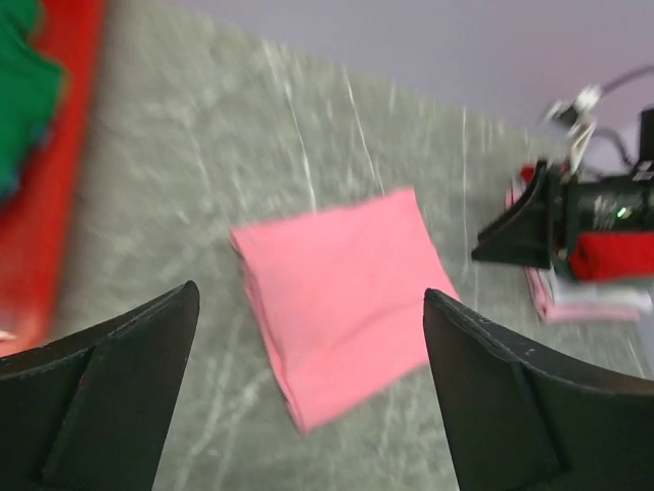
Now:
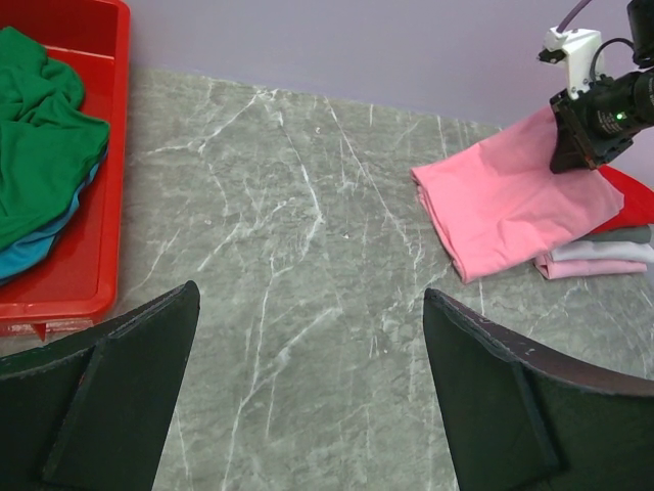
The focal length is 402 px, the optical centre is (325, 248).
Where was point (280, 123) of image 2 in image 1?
[287, 96]
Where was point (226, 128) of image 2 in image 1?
[221, 94]
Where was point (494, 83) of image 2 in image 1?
[534, 87]
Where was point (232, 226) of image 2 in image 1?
[212, 225]
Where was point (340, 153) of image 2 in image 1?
[350, 145]
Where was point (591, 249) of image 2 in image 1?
[593, 293]
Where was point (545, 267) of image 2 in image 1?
[543, 310]
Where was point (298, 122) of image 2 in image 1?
[309, 97]
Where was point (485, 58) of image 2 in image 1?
[534, 59]
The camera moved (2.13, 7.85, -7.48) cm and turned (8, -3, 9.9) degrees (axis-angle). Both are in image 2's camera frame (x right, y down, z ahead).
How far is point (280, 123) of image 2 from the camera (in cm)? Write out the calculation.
Same point in image 1: (287, 96)
Lens distortion: small
With the camera's turn undone = (287, 96) rotated by (-8, 3, -9.9) degrees = (289, 164)
Shift in y = 164 - 123 = 41 px
Pixels from centre = 164 - 248 = -84 px
Depth = (focal length × move down - pixels from centre × move ahead) / shift = (402 × 7.85 - (-84) × (-7.48)) / 41 = (3155.7 - 628.32) / 41 = 2527.38 / 41 = 61.6 cm
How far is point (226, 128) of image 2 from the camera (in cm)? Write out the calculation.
Same point in image 1: (221, 94)
Lens distortion: small
With the camera's turn undone = (221, 94) rotated by (-8, 3, -9.9) degrees = (228, 174)
Shift in y = 174 - 128 = 46 px
Pixels from centre = 174 - 248 = -74 px
Depth = (focal length × move down - pixels from centre × move ahead) / shift = (402 × 7.85 - (-74) × (-7.48)) / 46 = (3155.7 - 553.52) / 46 = 2602.18 / 46 = 56.6 cm
